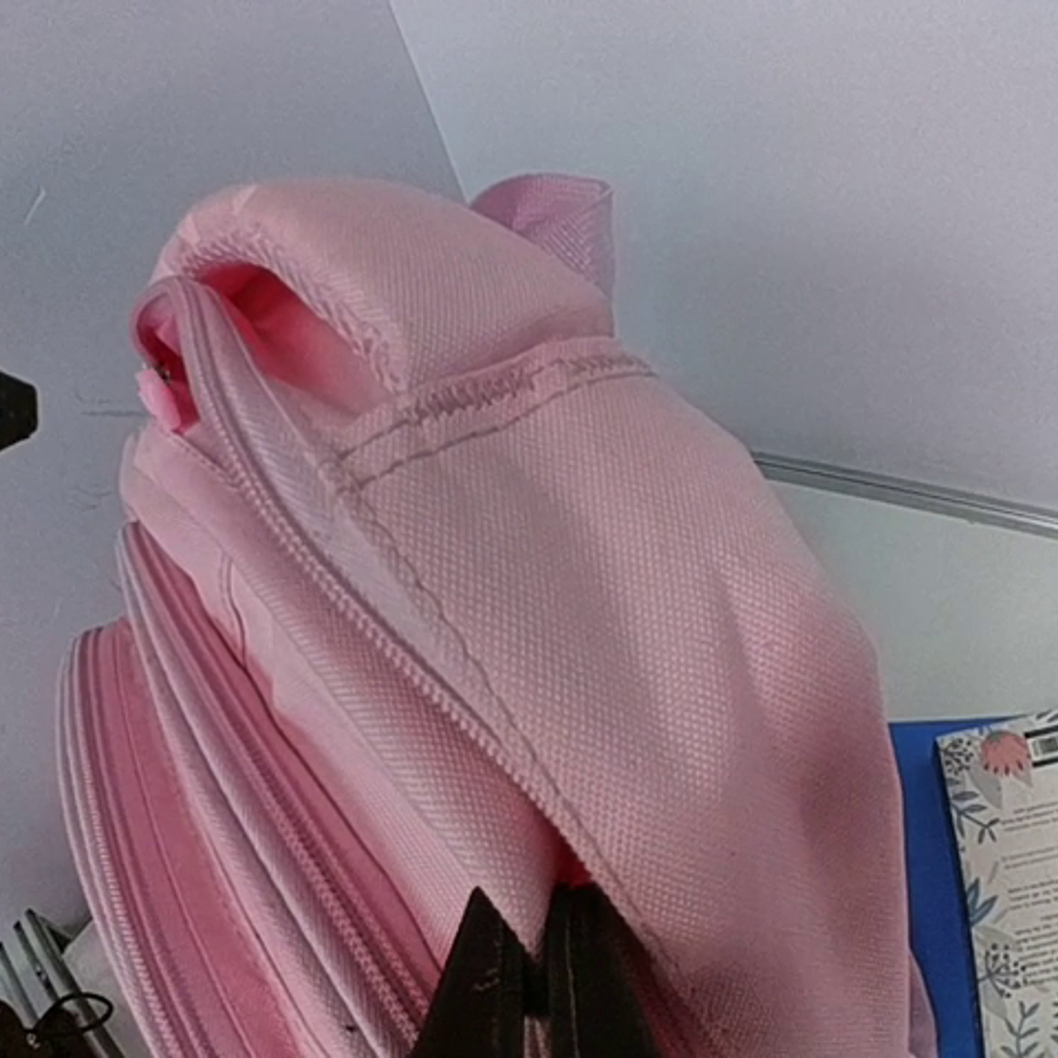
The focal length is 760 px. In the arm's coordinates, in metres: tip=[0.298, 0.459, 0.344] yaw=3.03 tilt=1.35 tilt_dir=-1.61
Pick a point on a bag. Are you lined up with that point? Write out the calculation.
Bag: pixel (477, 622)
Where the gripper would land, going straight down: (569, 910)
Gap right in the picture ~ 0.001 m
Gap up in the picture ~ 0.018 m
Picture right, in the arm's axes = (cos(yaw), sin(yaw)) = (cos(3.03), sin(3.03)) = (-0.994, 0.111)
Picture up, in the arm's axes = (-sin(yaw), cos(yaw)) = (-0.111, -0.994)
Move = gap right * picture right + gap up * picture up = 0.001 * (-0.994, 0.111) + 0.018 * (-0.111, -0.994) = (-0.003, -0.018) m
Target = tip + move = (0.298, 0.459) + (-0.003, -0.018) = (0.295, 0.441) m
Length of the move = sqrt((-0.003)**2 + (-0.018)**2) = 0.018 m
Lined up (within 0.02 m)? 0.018 < 0.02, so yes
